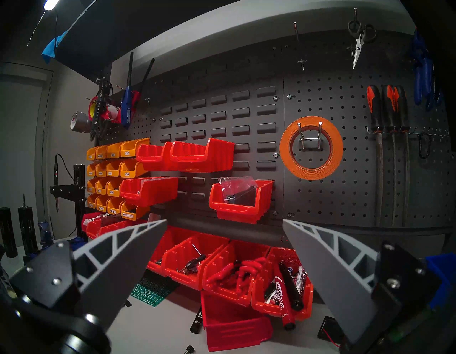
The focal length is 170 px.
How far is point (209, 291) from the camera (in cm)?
32.8
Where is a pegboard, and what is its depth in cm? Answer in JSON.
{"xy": [220, 96], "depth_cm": 51.6}
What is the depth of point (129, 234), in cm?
8.1
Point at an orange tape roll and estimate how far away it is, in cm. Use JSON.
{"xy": [309, 123], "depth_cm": 30.4}
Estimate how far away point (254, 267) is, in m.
0.324
